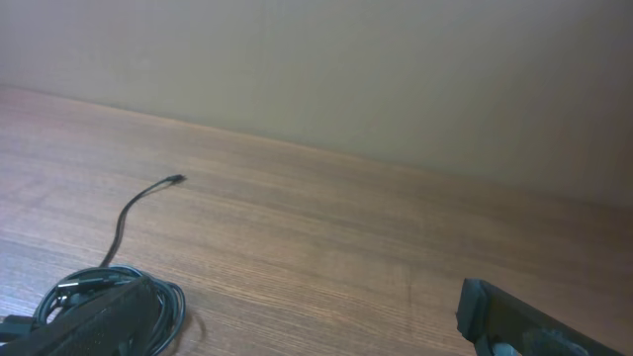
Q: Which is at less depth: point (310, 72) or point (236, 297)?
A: point (236, 297)
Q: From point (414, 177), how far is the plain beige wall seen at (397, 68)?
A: 191 millimeters
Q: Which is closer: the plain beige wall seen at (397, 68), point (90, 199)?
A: point (90, 199)
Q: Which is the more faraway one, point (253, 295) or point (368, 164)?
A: point (368, 164)
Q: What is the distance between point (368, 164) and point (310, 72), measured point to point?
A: 197 millimeters
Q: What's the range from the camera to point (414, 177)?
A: 569 millimeters
